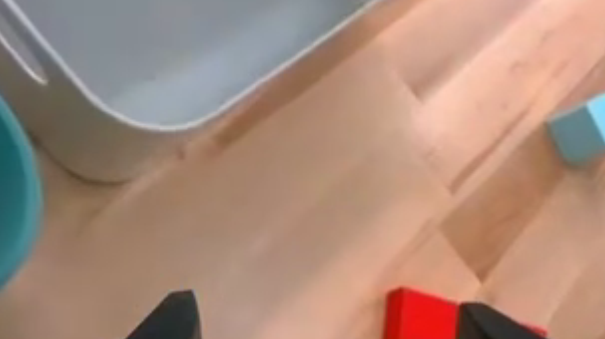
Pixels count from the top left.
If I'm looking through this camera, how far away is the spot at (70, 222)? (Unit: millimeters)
244mm
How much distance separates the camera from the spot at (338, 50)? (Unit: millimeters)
331mm
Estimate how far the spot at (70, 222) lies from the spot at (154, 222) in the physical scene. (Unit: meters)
0.032m
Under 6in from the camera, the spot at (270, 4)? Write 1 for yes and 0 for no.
0
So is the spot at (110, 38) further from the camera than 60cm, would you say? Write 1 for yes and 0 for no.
0
